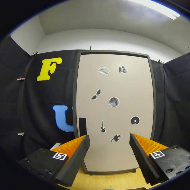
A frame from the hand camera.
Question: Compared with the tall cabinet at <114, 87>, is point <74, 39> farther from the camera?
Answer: yes

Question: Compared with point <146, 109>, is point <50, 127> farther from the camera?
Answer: yes

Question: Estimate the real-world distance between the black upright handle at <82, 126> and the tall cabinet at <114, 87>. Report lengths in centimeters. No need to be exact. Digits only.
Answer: 23

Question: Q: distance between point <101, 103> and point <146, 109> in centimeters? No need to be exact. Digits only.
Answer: 20

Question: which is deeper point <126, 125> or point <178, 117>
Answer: point <178, 117>

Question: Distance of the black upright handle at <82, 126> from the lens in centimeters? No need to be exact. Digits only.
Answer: 34

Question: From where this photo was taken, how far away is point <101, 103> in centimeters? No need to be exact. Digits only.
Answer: 35

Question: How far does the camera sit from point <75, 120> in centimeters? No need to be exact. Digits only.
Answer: 35

